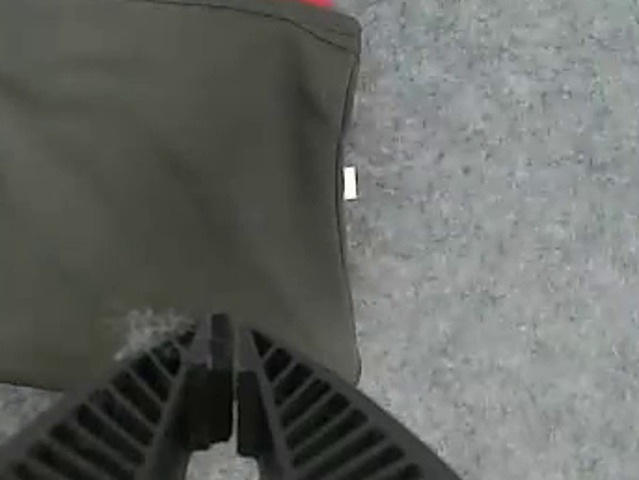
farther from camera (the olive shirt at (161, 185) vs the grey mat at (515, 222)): the grey mat
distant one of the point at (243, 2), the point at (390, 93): the point at (390, 93)
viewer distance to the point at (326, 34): 33.8 cm
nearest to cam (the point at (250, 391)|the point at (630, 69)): the point at (250, 391)
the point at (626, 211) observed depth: 45.5 cm
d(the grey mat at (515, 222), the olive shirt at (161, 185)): 19.5 cm
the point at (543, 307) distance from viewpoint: 42.3 cm
